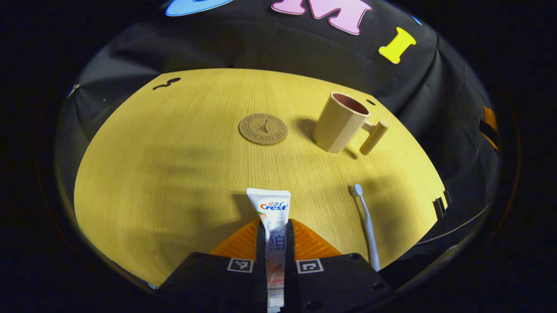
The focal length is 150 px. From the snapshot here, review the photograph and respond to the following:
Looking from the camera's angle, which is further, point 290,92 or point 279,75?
point 279,75

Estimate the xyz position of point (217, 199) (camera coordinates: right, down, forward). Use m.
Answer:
(-0.078, 0.062, 0.170)

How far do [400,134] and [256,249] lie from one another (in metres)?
0.69

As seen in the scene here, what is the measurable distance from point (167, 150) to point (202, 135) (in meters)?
0.07

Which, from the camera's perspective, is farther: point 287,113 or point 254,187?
point 287,113

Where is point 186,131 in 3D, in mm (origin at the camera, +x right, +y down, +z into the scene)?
(-167, -52, 229)

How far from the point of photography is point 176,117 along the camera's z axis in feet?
0.81

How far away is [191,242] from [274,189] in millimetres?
138

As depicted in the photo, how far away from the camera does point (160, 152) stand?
18.7 centimetres

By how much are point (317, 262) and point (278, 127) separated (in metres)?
0.26

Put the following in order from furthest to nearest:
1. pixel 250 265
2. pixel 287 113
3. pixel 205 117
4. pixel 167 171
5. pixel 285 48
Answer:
pixel 285 48 > pixel 287 113 > pixel 205 117 > pixel 167 171 > pixel 250 265

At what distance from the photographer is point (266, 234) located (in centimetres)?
11.1

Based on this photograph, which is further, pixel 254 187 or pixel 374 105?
pixel 374 105

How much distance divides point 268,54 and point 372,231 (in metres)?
0.67

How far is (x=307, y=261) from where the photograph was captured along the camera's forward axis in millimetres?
65

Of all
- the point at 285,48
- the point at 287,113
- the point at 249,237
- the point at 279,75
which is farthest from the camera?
the point at 279,75

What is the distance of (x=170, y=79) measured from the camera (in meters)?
0.36

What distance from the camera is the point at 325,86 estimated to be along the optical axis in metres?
0.53

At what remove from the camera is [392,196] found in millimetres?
236

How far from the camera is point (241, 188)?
0.19 m

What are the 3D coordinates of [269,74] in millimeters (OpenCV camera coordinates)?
(-36, -371, 507)

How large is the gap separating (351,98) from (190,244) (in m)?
0.36

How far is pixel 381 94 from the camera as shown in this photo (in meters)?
0.62
